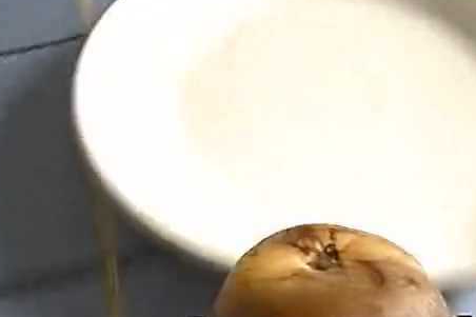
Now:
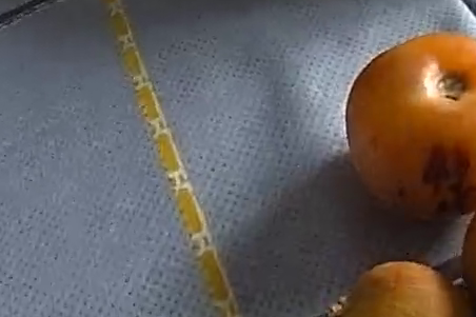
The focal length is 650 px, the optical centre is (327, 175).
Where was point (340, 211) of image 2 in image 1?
out of view
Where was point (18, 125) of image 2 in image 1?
out of view
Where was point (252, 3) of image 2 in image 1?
out of view
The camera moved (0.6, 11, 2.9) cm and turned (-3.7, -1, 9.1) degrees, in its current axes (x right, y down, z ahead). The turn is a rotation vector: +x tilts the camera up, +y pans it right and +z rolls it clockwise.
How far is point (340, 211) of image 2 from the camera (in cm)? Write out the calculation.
Same point in image 1: out of view, so can't triangulate
Depth by eye ≈ 15.9 cm
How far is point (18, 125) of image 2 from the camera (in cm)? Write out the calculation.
Same point in image 1: out of view, so can't triangulate
Depth by eye ≈ 18.5 cm
